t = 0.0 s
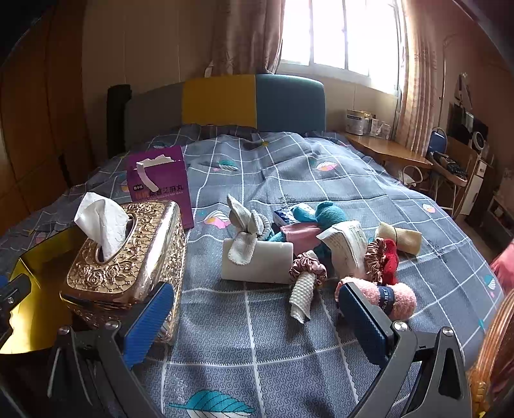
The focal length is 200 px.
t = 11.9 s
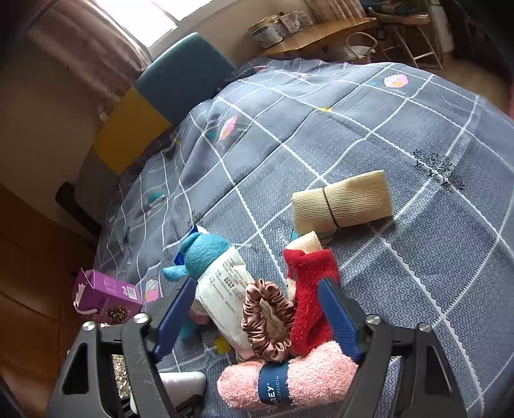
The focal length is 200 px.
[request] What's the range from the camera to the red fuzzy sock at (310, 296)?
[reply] ~5.8 inches
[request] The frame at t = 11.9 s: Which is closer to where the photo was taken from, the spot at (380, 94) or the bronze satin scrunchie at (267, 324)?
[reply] the bronze satin scrunchie at (267, 324)
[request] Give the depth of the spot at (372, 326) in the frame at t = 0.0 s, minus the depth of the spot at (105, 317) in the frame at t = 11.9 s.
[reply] -8.8 inches
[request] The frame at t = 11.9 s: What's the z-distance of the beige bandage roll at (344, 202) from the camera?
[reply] ~6.9 inches
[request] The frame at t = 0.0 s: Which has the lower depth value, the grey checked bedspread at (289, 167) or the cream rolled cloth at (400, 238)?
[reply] the cream rolled cloth
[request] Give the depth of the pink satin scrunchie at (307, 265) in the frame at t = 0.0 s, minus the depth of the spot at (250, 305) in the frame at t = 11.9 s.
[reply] 3.6 inches
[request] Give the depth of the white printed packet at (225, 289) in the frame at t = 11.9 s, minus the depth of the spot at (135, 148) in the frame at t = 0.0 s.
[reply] -21.5 inches
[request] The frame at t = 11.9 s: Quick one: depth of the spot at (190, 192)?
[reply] ~16.1 inches
